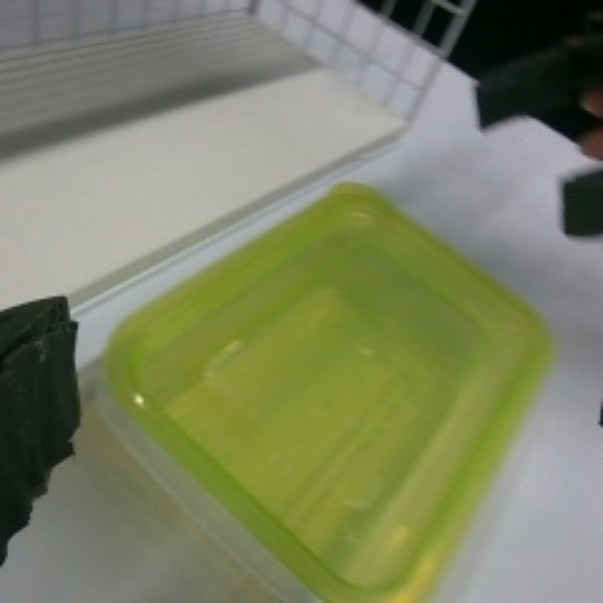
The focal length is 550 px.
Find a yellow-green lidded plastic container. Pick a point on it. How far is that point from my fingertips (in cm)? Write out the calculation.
Where the fingertips would meet: pixel (335, 338), depth ~ 11.4 cm
Yellow-green lidded plastic container: pixel (327, 388), depth ~ 22.9 cm
Forward = object depth - fingertip depth = 22.9 - 11.4 = 11.5 cm
Right of the fingertips ~ 0.7 cm
Down from the fingertips ~ 2.9 cm
Straight-line distance = sqrt(forward**2 + right**2 + down**2) = sqrt(11.5**2 + 0.7**2 + 2.9**2) = 11.9 cm
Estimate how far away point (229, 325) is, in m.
0.231
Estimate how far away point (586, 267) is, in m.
0.356
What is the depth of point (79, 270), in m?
0.211
